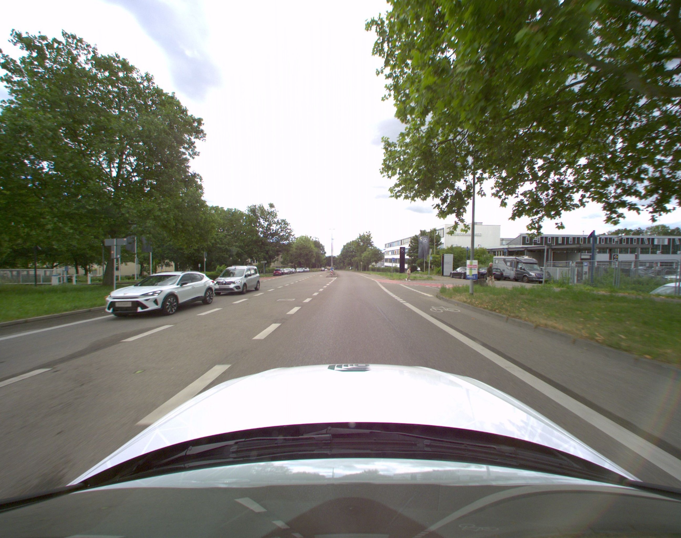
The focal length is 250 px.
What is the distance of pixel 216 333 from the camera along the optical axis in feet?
19.7

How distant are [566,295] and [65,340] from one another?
15643mm

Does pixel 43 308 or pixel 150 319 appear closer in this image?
pixel 150 319

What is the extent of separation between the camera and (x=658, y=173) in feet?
28.1

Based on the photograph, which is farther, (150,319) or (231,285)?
(231,285)

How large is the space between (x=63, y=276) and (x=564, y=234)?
93.5 meters

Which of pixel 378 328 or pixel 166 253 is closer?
pixel 378 328

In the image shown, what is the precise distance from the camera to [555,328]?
5498 millimetres

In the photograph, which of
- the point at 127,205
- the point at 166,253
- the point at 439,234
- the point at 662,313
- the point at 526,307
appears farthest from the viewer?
the point at 439,234

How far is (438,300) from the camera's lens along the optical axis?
1122cm

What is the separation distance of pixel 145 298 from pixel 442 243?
209 ft

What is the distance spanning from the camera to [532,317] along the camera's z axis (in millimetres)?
6279

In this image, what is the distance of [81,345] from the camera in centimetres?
527

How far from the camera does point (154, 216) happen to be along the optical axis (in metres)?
15.9

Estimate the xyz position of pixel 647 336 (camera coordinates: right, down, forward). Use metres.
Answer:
(5.21, 1.18, 4.40)

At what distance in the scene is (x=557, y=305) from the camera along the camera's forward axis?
7.85m

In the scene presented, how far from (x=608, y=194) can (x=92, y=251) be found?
58.2 meters

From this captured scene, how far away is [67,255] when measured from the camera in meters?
41.5

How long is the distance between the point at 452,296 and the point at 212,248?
4509 cm

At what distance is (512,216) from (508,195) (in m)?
0.92

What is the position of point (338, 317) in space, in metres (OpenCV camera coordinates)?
(-0.23, 1.52, 7.87)

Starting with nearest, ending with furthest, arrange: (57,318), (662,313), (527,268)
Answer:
(662,313)
(57,318)
(527,268)

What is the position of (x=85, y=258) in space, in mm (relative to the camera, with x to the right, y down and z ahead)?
(-39939, -1442, 39215)
